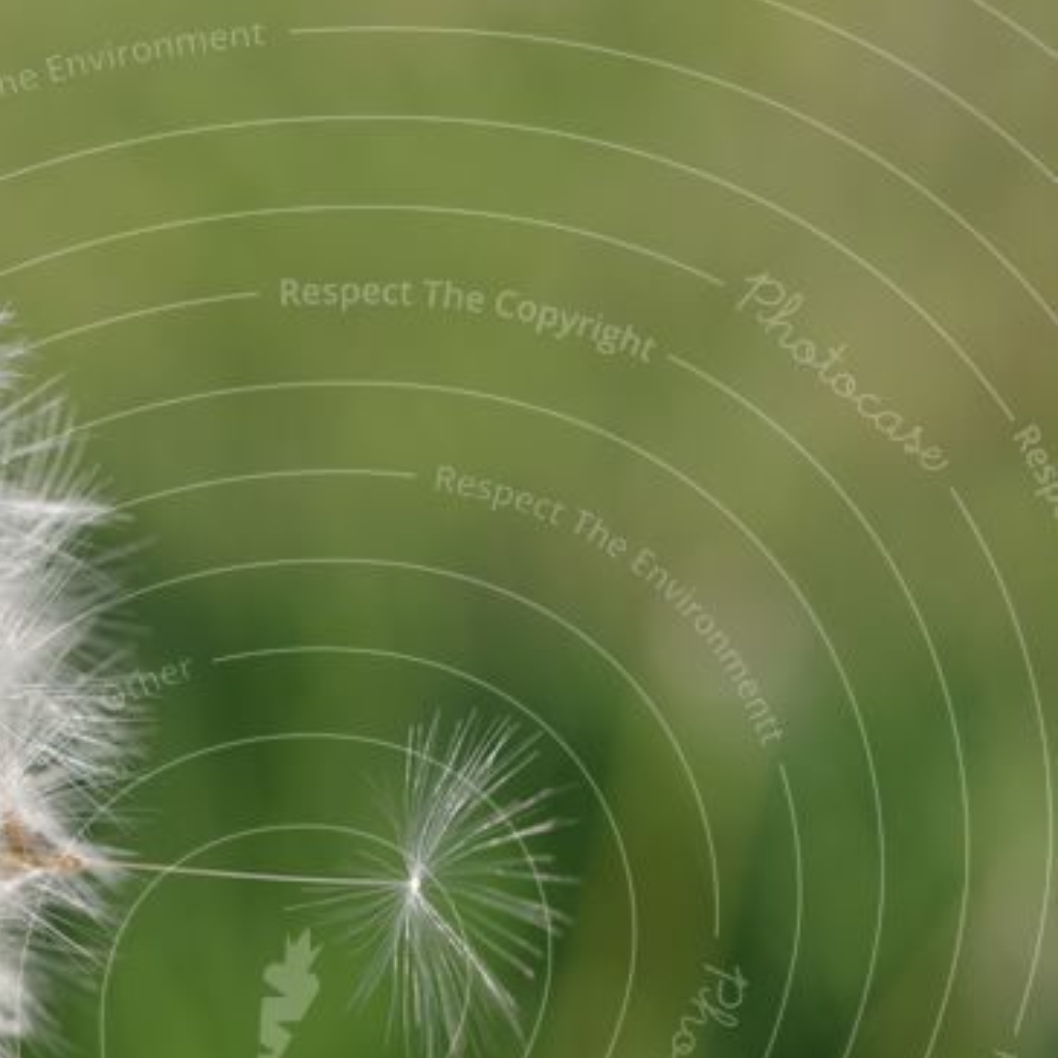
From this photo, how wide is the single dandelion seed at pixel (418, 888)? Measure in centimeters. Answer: 1.0 centimetres
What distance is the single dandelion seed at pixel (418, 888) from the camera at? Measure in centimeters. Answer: 12.3 centimetres
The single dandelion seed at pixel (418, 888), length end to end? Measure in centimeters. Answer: 1.6 centimetres
